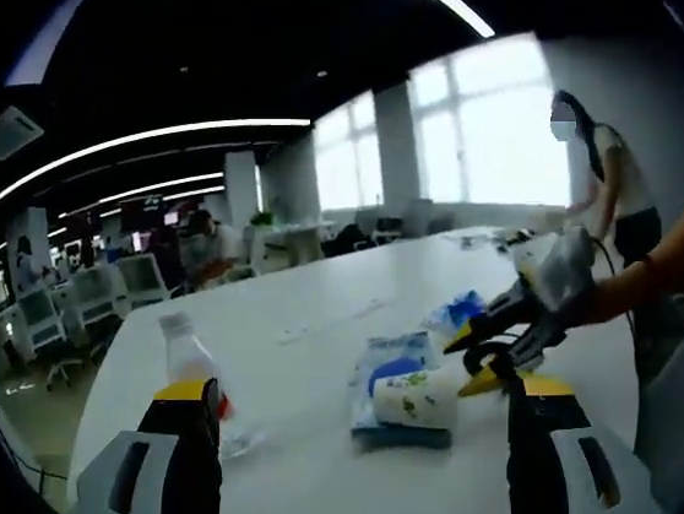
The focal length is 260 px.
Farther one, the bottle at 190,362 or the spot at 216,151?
The spot at 216,151
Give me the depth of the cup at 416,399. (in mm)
Around 216 millimetres
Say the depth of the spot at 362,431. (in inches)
Around 8.6 inches
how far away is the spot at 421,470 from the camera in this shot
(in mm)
Around 179 millimetres
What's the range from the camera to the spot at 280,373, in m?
Around 0.380 metres
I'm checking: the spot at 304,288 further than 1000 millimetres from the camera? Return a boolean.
False
